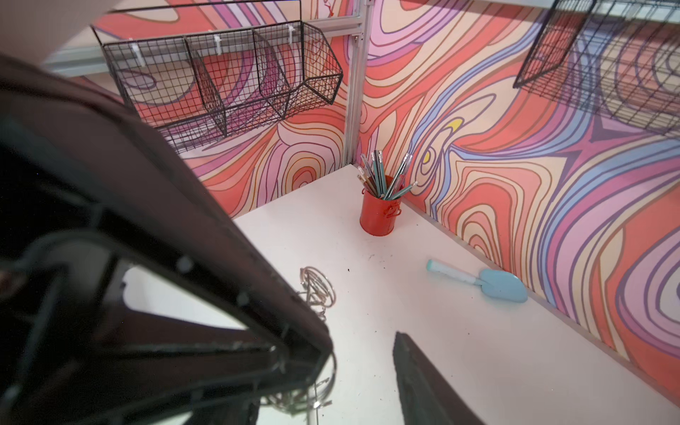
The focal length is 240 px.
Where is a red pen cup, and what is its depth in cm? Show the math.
Pixel: (381, 211)
Opposite edges: (361, 209), (395, 220)
Apparent size = √((395 - 361)² + (220 - 209)²) = 36 px
Physical size ≈ 8.6 cm
Depth = focal length × physical size / apparent size = 240 × 8.6 / 36 = 57.3 cm
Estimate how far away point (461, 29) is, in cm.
46.8
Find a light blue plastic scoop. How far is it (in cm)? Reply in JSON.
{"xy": [501, 285], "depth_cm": 50.7}
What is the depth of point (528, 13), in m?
0.388
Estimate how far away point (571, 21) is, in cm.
33.3
